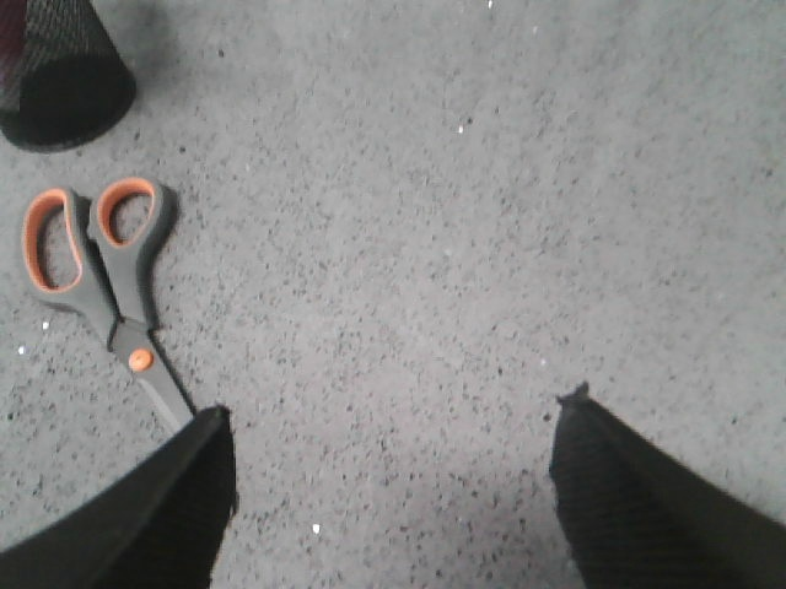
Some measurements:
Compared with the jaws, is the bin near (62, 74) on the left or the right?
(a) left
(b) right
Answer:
a
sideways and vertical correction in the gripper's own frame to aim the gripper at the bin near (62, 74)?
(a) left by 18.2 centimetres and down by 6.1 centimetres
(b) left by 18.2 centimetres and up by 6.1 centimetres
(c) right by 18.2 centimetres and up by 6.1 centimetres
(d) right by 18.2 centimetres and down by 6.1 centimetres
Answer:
b
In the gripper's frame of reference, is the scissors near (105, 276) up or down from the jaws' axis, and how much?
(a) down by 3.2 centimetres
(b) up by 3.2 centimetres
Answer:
a
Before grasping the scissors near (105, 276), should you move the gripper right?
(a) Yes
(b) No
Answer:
b
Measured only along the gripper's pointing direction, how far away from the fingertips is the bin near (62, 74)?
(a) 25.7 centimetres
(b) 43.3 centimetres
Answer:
a
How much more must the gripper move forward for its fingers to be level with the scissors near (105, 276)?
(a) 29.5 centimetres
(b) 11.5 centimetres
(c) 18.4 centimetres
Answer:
c
